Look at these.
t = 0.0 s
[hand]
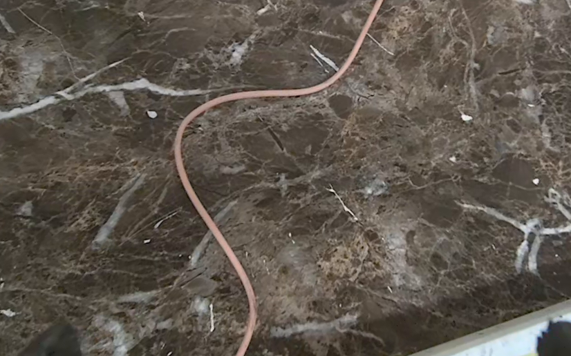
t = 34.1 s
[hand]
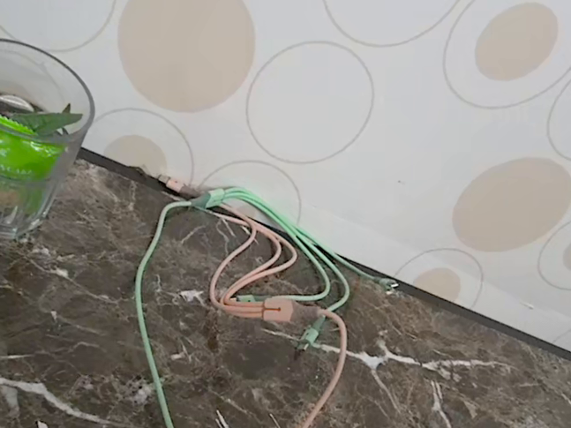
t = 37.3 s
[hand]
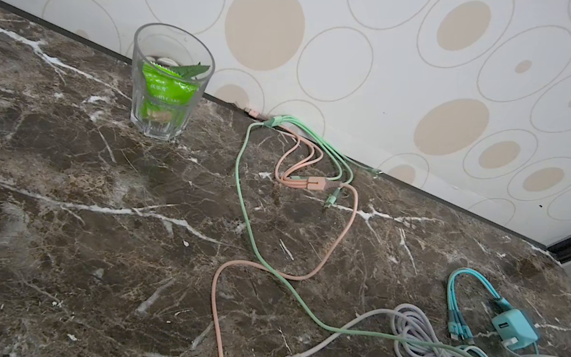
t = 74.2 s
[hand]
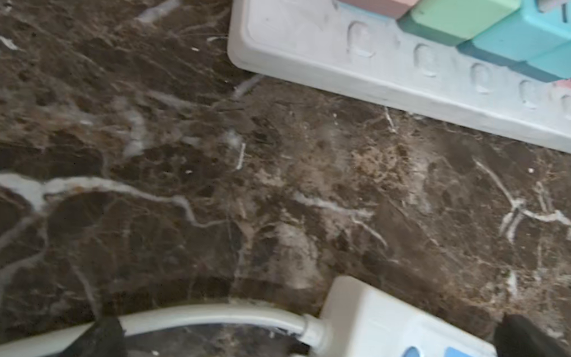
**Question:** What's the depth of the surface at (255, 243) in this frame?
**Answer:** 7.2 in

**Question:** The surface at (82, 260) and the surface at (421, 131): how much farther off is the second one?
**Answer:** 2.7 in

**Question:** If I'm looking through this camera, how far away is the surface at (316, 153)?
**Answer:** 7.8 in

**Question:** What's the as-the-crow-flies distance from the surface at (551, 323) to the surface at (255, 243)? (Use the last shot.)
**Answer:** 8.3 in

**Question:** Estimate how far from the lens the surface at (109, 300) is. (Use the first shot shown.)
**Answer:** 10.4 in

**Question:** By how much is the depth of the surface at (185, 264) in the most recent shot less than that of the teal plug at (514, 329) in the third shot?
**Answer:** 11.8 in

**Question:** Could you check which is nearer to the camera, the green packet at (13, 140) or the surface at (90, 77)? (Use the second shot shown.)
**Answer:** the green packet at (13, 140)

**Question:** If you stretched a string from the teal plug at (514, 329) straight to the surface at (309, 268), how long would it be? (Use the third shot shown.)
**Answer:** 12.0 in

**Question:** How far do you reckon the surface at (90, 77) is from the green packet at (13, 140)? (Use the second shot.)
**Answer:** 6.2 in

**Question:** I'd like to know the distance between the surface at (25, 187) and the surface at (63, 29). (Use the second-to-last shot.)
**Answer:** 10.4 in

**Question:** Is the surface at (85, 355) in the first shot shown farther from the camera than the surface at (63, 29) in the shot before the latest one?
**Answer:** no

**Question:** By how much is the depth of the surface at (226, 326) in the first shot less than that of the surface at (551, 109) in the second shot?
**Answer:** 10.6 in

